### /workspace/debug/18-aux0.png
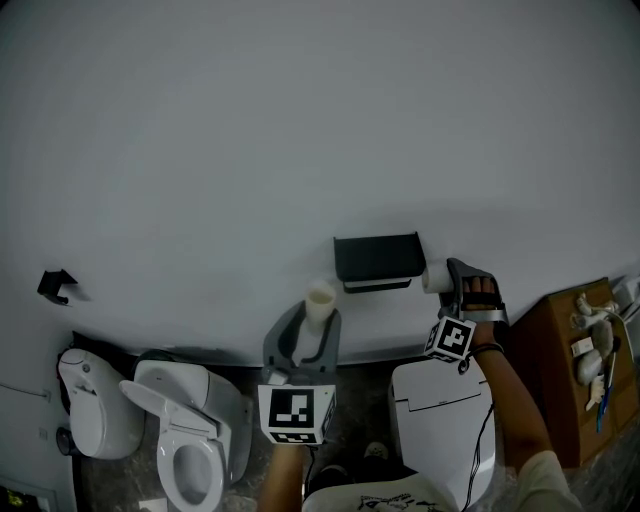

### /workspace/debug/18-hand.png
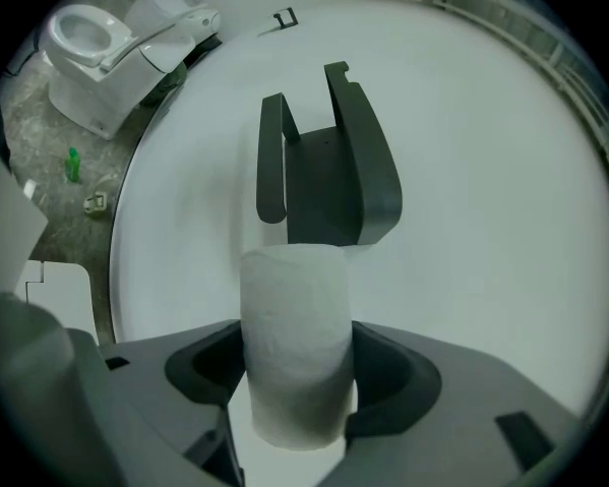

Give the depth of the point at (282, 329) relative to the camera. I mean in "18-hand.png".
~66 millimetres
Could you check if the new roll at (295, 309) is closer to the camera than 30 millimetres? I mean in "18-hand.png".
no
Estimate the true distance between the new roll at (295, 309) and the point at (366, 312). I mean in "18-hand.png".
~123 millimetres
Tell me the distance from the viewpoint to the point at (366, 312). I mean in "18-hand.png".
~154 millimetres
